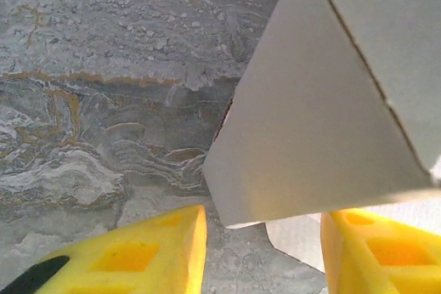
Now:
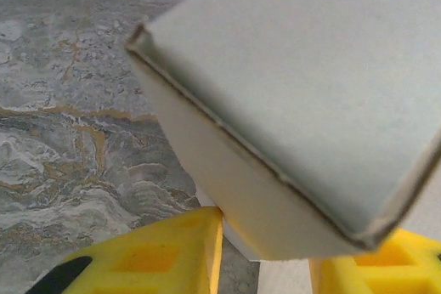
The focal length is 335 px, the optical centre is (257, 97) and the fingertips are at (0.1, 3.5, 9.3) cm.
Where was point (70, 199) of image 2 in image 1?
[48, 161]
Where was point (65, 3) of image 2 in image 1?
out of view
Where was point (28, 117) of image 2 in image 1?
out of view
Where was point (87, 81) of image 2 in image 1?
[53, 45]
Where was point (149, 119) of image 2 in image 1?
[121, 81]
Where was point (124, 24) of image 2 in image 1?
out of view
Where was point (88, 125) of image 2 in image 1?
[60, 89]
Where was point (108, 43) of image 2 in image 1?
[71, 8]
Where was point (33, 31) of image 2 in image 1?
out of view
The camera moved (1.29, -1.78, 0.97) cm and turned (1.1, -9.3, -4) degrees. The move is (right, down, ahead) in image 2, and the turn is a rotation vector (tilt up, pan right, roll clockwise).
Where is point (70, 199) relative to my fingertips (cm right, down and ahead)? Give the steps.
Match in image 1: (48, 161)
Lens distortion: small
Corrected for the turn = (48, 161) rotated by (-1.1, 9.3, 4) degrees = (113, 150)
Disparity in y = 150 − 199 = -49 px
Pixels from centre = 150 − 97 = 53 px
Depth = (focal length × move down − pixels from centre × move ahead) / disparity = (335 × (-1.78) − 53 × 0.97) / (-49) = (-596.3 − 51.41) / (-49) = -647.71 / (-49) = 13.2 cm
Right of the camera ≈ -7.5 cm
Down from the camera ≈ 4.1 cm
From the fingertips = (right, down, depth) − fingertips = (-7.5, 4.1, 13.2) − (0.1, 3.5, 9.3) = (-7.6, 0.6, 3.9) cm
Between the fingers? no
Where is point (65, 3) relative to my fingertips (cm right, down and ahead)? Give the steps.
Match in image 1: out of view, so can't triangulate
Estimated depth ≈ 15.6 cm
Right of the camera = (x − centre x) × depth / focal length = (65 − 257) × 15.6 / 335 = -8.9 cm
Down from the camera = (y − centre y) × depth / focal length = (3 − 97) × 15.6 / 335 = -4.4 cm
From the fingertips = (right, down, depth) − fingertips = (-8.9, -4.4, 15.6) − (0.1, 3.5, 9.3) = (-9.0, -7.9, 6.3) cm
Between the fingers? no
